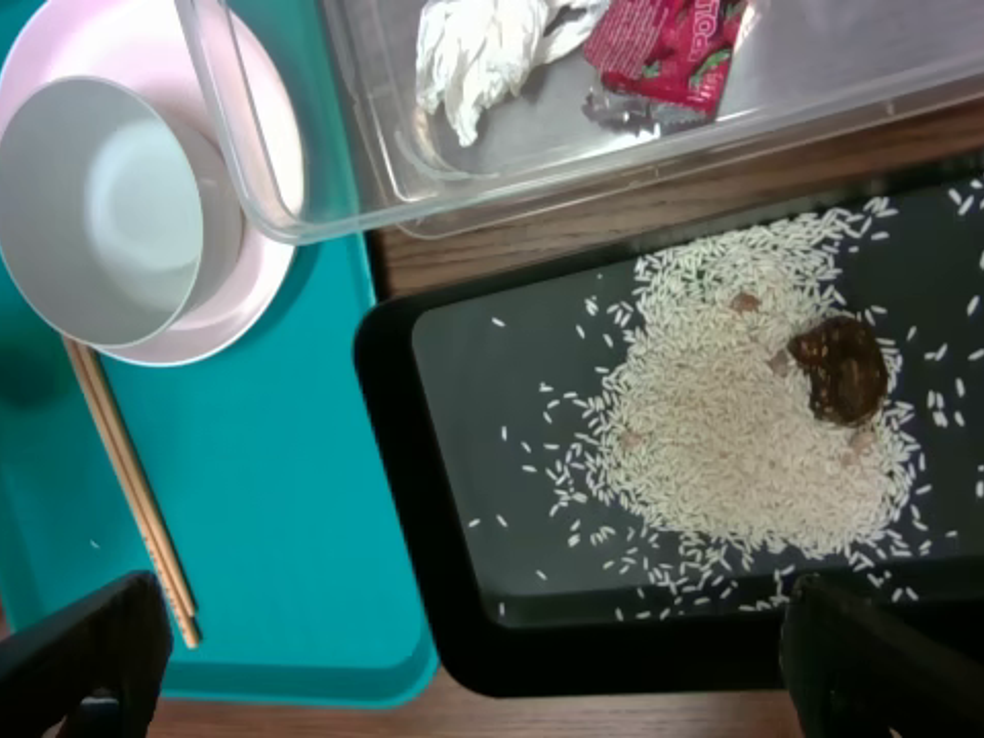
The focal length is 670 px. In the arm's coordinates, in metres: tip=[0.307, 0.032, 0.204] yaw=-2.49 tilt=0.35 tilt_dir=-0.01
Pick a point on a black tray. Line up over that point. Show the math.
Black tray: pixel (534, 638)
Where the gripper would land: (607, 348)
Gap right in the image ≈ -0.029 m
Gap up in the image ≈ -0.148 m
Image right, in the arm's axes = (cos(yaw), sin(yaw)) = (cos(-2.49), sin(-2.49)) = (-0.795, -0.606)
Image up, in the arm's axes = (-sin(yaw), cos(yaw)) = (0.606, -0.795)
Move = gap right × image right + gap up × image up = -0.029 × (-0.795, -0.606) + (-0.148) × (0.606, -0.795) = (-0.067, 0.135) m
New position = tip + move = (0.307, 0.032) + (-0.067, 0.135) = (0.240, 0.167) m
Length of the move = √((-0.067)² + 0.135²) = 0.151 m
Lined up before the move (within 0.02 m)? 0.151 ≥ 0.02, so no
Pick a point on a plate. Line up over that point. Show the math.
Plate: pixel (111, 39)
Where the gripper would land: (607, 348)
Gap right in the image ≈ -0.246 m
Gap up in the image ≈ 0.140 m
Image right, in the arm's axes = (cos(yaw), sin(yaw)) = (cos(-2.49), sin(-2.49)) = (-0.795, -0.606)
Image up, in the arm's axes = (-sin(yaw), cos(yaw)) = (0.606, -0.795)
Move = gap right × image right + gap up × image up = -0.246 × (-0.795, -0.606) + 0.140 × (0.606, -0.795) = (0.280, 0.038) m
New position = tip + move = (0.307, 0.032) + (0.280, 0.038) = (0.587, 0.070) m
Length of the move = √(0.280² + 0.038²) = 0.283 m
Lined up before the move (within 0.02 m)? 0.283 ≥ 0.02, so no
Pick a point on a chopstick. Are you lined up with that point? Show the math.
Chopstick: pixel (160, 550)
Where the gripper would land: (607, 348)
Gap right in the image ≈ -0.251 m
Gap up in the image ≈ -0.137 m
Image right, in the arm's axes = (cos(yaw), sin(yaw)) = (cos(-2.49), sin(-2.49)) = (-0.795, -0.606)
Image up, in the arm's axes = (-sin(yaw), cos(yaw)) = (0.606, -0.795)
Move = gap right × image right + gap up × image up = -0.251 × (-0.795, -0.606) + (-0.137) × (0.606, -0.795) = (0.117, 0.261) m
New position = tip + move = (0.307, 0.032) + (0.117, 0.261) = (0.424, 0.293) m
Length of the move = √(0.117² + 0.261²) = 0.286 m
Lined up (within 0.02 m)? 0.286 ≥ 0.02, so no
